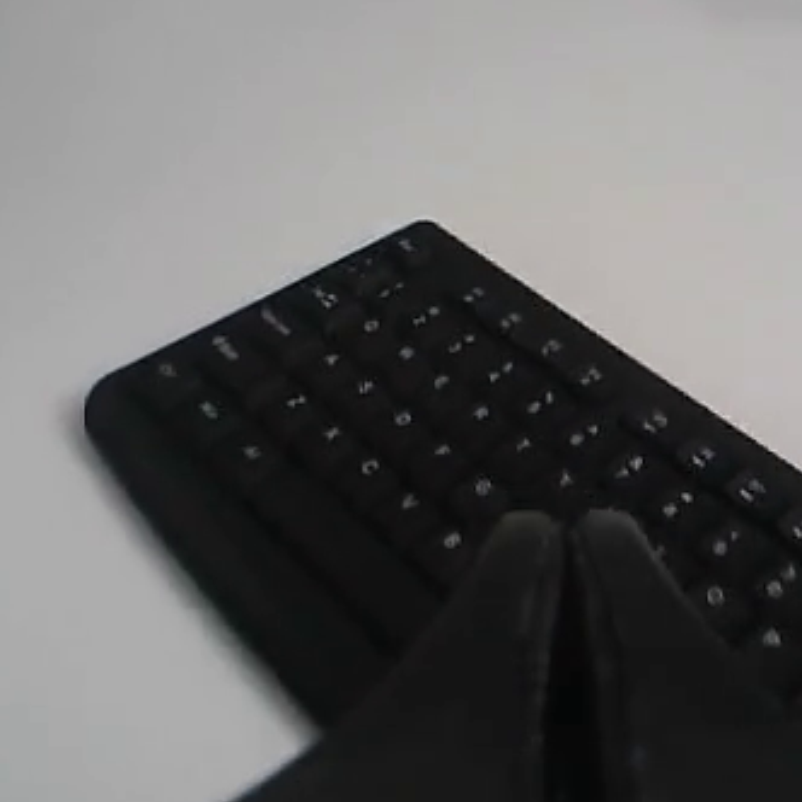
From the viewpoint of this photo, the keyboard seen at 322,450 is 0.35 m away.
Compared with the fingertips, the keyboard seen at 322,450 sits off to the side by 0.07 m to the left.
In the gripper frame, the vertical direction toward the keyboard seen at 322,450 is down.
